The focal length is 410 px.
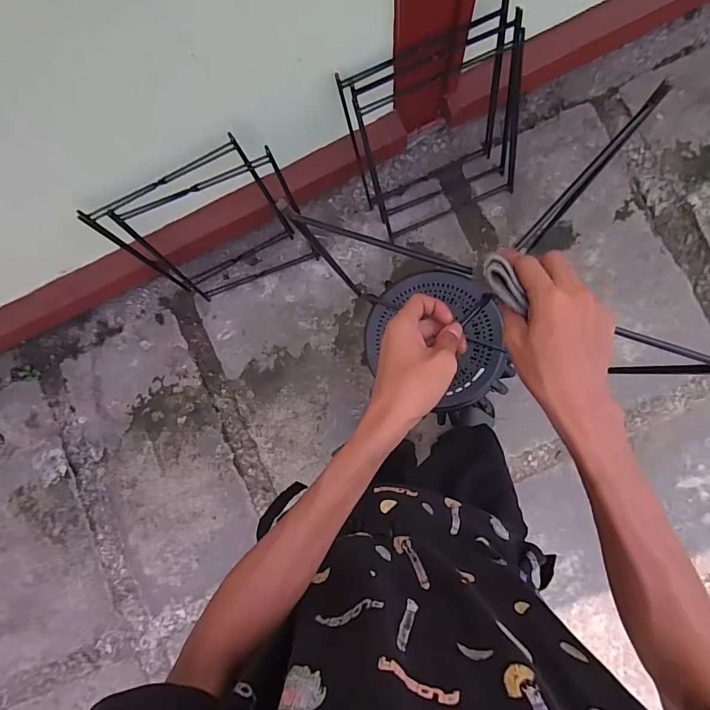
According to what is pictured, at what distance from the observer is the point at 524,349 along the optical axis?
339 mm

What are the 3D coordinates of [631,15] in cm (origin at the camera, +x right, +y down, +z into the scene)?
(96.1, -117.7, 142.3)

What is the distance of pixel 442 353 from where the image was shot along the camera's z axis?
343mm

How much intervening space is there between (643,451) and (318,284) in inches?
48.95

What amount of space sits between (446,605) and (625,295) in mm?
1388

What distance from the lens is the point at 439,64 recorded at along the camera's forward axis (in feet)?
3.588

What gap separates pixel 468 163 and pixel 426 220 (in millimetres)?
258

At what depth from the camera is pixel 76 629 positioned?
1.448 meters

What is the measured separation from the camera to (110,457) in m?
1.509

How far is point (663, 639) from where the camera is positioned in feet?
1.014

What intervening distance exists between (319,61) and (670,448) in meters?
1.566

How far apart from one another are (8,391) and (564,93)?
2.313 m

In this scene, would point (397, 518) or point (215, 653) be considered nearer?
point (215, 653)

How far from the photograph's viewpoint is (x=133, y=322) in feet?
5.189

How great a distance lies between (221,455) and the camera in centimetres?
147.3

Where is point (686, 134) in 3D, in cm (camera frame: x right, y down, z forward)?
(112.0, -74.5, 138.4)

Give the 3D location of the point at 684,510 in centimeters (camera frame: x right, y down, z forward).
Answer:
(106.5, 50.4, 132.5)

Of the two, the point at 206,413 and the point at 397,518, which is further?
the point at 206,413

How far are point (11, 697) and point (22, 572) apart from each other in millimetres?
447

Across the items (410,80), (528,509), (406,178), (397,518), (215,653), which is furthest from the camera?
(406,178)

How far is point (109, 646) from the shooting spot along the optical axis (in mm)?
1428

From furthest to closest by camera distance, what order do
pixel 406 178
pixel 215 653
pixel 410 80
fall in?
pixel 406 178, pixel 410 80, pixel 215 653

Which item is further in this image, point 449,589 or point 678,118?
point 678,118
